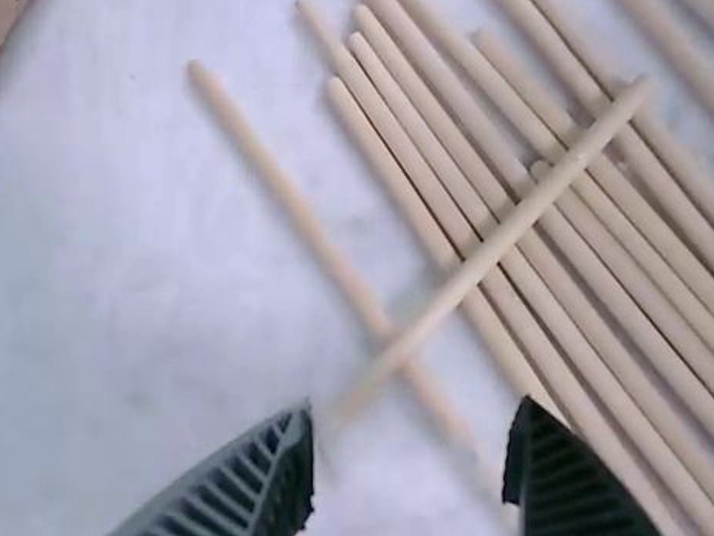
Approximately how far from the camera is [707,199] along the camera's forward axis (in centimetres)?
16.4

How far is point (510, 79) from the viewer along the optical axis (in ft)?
0.58

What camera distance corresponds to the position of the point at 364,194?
0.18 meters

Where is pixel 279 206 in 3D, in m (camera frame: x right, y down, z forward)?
(-0.020, -0.016, 0.179)

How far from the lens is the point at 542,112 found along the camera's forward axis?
17.3 centimetres

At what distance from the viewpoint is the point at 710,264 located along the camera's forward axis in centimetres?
16.1

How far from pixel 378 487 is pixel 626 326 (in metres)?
0.07

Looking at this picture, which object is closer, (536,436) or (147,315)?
(536,436)

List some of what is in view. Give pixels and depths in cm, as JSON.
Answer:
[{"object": "crossing stick", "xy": [507, 237], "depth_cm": 16.7}]

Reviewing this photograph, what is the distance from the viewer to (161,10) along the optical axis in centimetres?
19.5

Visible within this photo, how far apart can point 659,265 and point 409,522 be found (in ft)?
0.27

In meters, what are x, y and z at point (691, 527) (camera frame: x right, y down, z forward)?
(0.073, 0.057, 0.152)

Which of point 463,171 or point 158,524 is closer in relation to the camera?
point 158,524

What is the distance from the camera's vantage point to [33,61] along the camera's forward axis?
19.7 cm

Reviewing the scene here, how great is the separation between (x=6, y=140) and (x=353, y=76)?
0.316ft

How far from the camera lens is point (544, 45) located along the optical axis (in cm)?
17.7

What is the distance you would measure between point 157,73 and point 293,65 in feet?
0.12

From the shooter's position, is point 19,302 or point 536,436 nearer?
point 536,436
